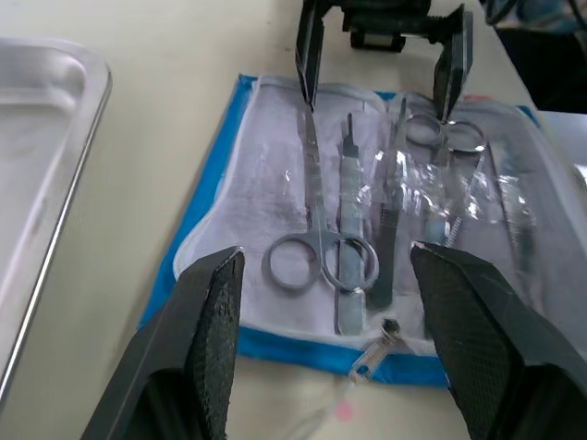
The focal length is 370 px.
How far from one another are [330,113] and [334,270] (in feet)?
0.355

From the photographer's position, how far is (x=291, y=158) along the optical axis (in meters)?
0.196

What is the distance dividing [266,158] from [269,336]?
0.096m

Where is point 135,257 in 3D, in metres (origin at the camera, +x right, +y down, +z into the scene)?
(-0.071, 0.017, 0.162)

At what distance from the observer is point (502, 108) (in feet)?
0.745

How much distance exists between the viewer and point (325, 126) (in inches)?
8.42

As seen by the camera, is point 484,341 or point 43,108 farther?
point 43,108

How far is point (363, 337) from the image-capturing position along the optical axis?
142 mm

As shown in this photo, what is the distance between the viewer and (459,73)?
0.197 metres

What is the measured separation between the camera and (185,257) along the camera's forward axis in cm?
15.6

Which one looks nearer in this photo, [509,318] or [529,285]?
[509,318]

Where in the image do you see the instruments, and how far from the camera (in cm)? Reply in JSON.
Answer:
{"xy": [354, 221], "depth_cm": 17.3}

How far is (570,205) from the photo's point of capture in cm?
18.1

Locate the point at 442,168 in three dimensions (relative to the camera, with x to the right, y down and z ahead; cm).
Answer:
(8.0, -2.8, 19.4)

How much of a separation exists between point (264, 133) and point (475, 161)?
4.66 inches

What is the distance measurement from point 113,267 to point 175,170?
0.060m

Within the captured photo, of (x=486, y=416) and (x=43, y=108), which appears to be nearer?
(x=486, y=416)

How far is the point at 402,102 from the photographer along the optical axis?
226mm
